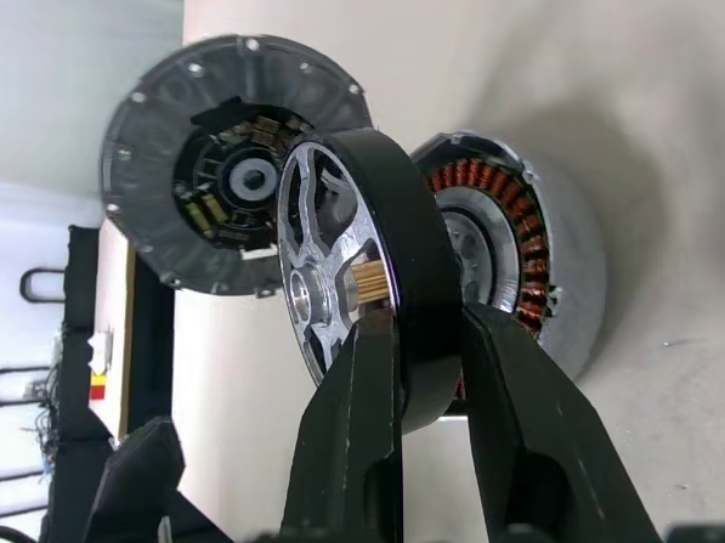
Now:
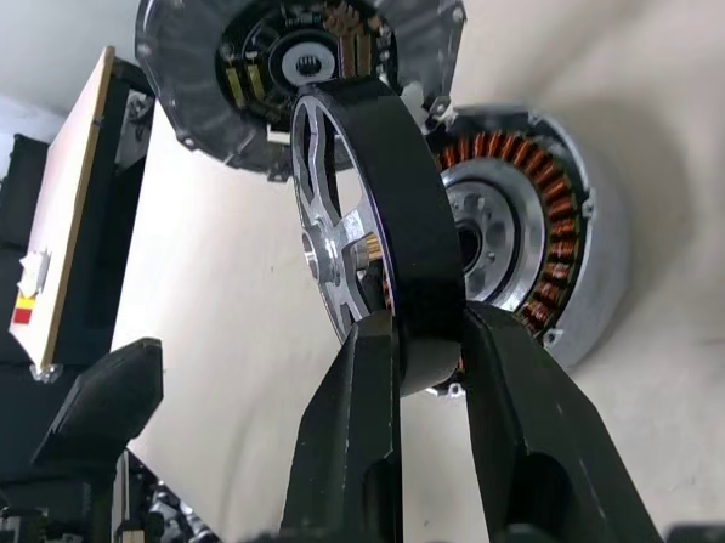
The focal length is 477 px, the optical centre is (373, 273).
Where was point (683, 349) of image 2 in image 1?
[655, 360]
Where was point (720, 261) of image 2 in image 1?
[673, 273]
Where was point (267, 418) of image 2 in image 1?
hidden
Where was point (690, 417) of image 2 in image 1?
[671, 425]
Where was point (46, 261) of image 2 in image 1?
[110, 338]
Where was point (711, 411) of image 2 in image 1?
[688, 417]
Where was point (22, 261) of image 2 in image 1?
[90, 342]
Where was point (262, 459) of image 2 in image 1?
hidden
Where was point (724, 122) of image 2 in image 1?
[652, 141]
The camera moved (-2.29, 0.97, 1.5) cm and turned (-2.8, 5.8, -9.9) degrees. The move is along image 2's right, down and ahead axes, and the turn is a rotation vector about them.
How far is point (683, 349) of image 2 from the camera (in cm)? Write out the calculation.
In image 1: (655, 360)
Lens distortion: small
Without the rotation = (655, 360) rotated by (2.8, -5.8, 9.9) degrees = (576, 373)
Parallax in x = 576 - 683 = -107 px
Pixels from centre = 576 - 373 = 203 px
Depth = (focal length · move right - pixels from centre · move ahead) / parallax = (477 · (-2.29) - 203 · 1.5) / (-107) = (-1092.33 - 304.5) / (-107) = -1396.83 / (-107) = 13.1 cm
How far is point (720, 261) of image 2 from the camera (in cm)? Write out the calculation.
In image 1: (673, 273)
Lens distortion: small
Without the rotation = (673, 273) rotated by (2.8, -5.8, 9.9) degrees = (607, 295)
Parallax in x = 607 - 720 = -113 px
Pixels from centre = 607 - 373 = 234 px
Depth = (focal length · move right - pixels from centre · move ahead) / parallax = (477 · (-2.29) - 234 · 1.5) / (-113) = (-1092.33 - 351) / (-113) = -1443.33 / (-113) = 12.8 cm
